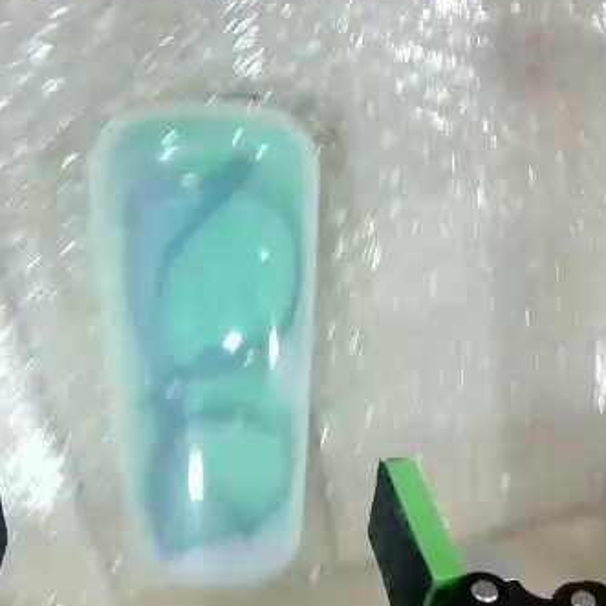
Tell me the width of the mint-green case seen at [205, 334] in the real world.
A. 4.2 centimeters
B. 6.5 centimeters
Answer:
B.
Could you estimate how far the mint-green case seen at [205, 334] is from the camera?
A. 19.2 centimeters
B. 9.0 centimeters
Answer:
A.
